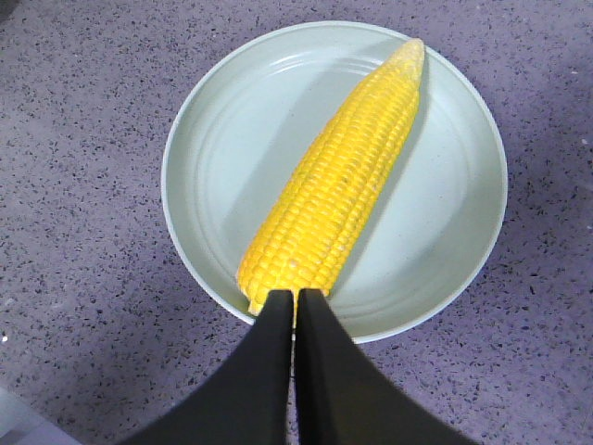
What's the distance from my viewpoint to the corn seen at column 343, row 167?
[A] 21 in
[B] 14 in
[C] 9 in
C
Can you tell how far point column 37, row 234 is from the camera?
[A] 51 in
[B] 11 in
[C] 24 in
[D] 111 in
B
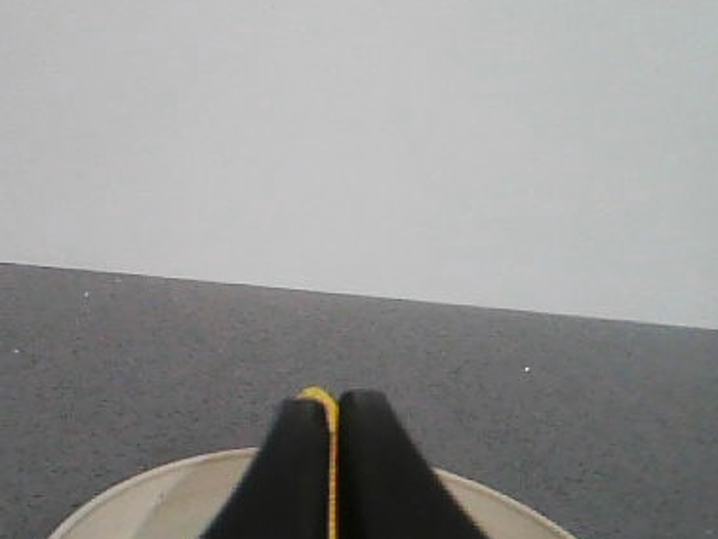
What's the distance from my viewpoint to the beige plate seen at column 120, row 538?
[A] 13 in
[B] 8 in
A
Can you tell how far point column 2, row 416 is from the camera?
[A] 9 in
[B] 18 in
B
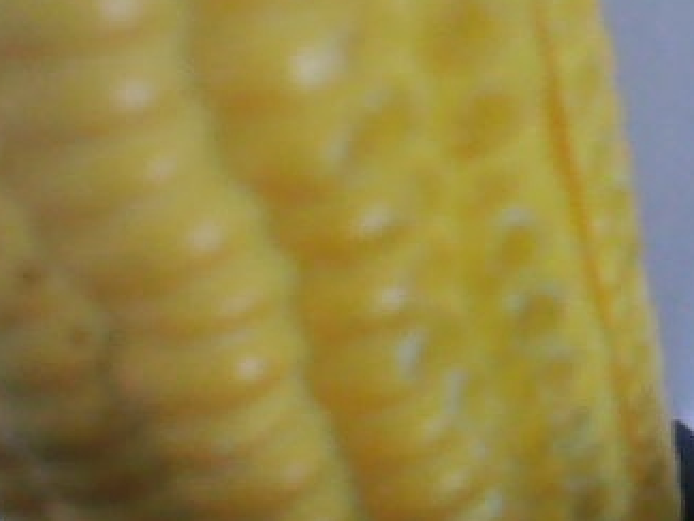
What's the distance from my viewpoint to the corn seen at column 300, row 300?
[A] 2 in
[B] 4 in
A
Can you tell how far point column 579, row 453 is from the camera?
[A] 12 in
[B] 3 in
[C] 6 in
[D] 26 in
B
